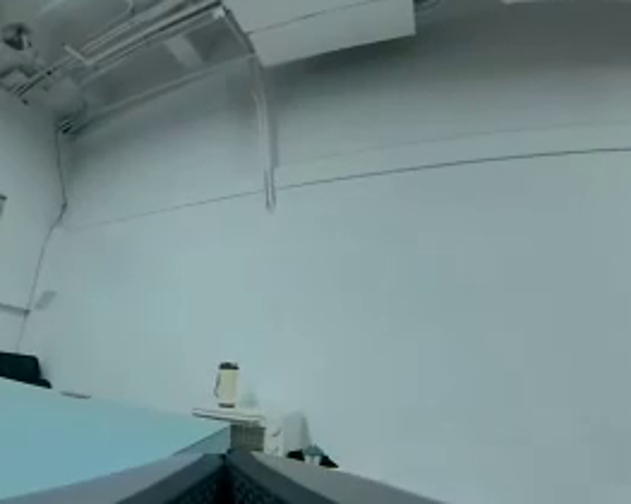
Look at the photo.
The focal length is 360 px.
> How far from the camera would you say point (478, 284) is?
It's roughly 5.1 feet from the lens.
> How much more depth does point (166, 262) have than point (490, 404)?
About 1.9 feet further away.
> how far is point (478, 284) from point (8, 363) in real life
About 8.9 feet, straight-line.
